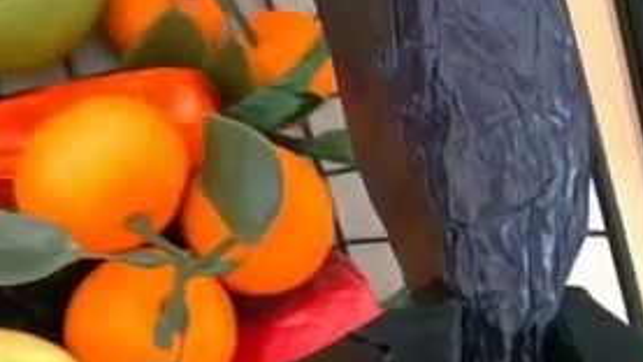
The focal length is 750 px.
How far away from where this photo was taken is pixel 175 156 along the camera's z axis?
19.8 cm

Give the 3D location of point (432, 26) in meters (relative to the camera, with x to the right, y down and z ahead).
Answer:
(0.014, -0.019, 0.094)

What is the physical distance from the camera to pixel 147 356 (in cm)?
19.1

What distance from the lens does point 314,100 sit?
9.25 inches

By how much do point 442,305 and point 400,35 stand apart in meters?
0.04

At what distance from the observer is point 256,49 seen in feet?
0.79

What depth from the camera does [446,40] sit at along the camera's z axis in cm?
9.3

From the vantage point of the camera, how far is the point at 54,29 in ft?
0.71

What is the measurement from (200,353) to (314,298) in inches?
1.48

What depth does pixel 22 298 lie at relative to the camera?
0.682 ft

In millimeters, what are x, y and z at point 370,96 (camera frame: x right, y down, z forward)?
(7, -11, 103)

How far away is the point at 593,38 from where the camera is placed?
33.8 cm

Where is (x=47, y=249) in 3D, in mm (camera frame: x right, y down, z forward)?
(-61, 16, 177)

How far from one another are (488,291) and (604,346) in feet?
0.05

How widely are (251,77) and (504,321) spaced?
0.16 m

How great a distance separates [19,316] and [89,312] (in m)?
0.02

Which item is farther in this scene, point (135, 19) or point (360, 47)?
point (135, 19)

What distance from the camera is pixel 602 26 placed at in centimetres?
34.0

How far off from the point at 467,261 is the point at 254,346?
5.33 inches
